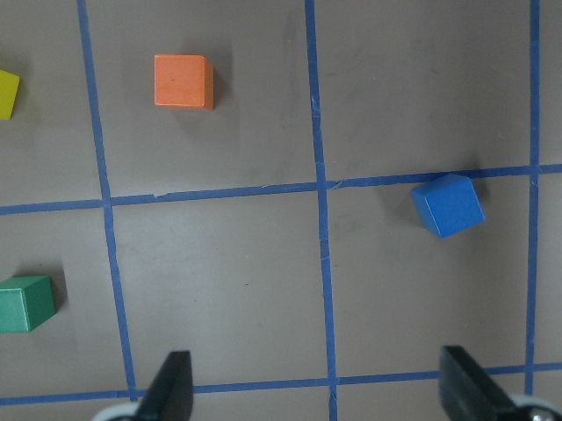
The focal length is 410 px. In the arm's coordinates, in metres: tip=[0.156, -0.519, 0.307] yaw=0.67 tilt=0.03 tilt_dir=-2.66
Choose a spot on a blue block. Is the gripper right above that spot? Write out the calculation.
Blue block: pixel (448, 203)
Going straight down, the gripper lands at: (301, 237)
Error right in the image ≈ 0.148 m
Error up in the image ≈ 0.041 m
Image right, in the arm's axes = (cos(yaw), sin(yaw)) = (cos(0.67), sin(0.67)) = (0.784, 0.621)
Image up, in the arm's axes = (-sin(yaw), cos(yaw)) = (-0.621, 0.784)
Move = error right × image right + error up × image up = 0.148 × (0.784, 0.621) + 0.041 × (-0.621, 0.784) = (0.091, 0.124) m
New position = tip + move = (0.156, -0.519) + (0.091, 0.124) = (0.247, -0.395) m
Length of the move = √(0.091² + 0.124²) = 0.154 m
Lined up (within 0.02 m)? 0.154 ≥ 0.02, so no
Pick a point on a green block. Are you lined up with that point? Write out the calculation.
Green block: pixel (26, 296)
Going straight down, the gripper lands at: (301, 237)
Error right in the image ≈ -0.298 m
Error up in the image ≈ -0.055 m
Image right, in the arm's axes = (cos(yaw), sin(yaw)) = (cos(0.67), sin(0.67)) = (0.784, 0.621)
Image up, in the arm's axes = (-sin(yaw), cos(yaw)) = (-0.621, 0.784)
Move = error right × image right + error up × image up = -0.298 × (0.784, 0.621) + (-0.055) × (-0.621, 0.784) = (-0.199, -0.228) m
New position = tip + move = (0.156, -0.519) + (-0.199, -0.228) = (-0.043, -0.747) m
Length of the move = √((-0.199)² + (-0.228)²) = 0.303 m
Lined up (within 0.02 m)? 0.303 ≥ 0.02, so no
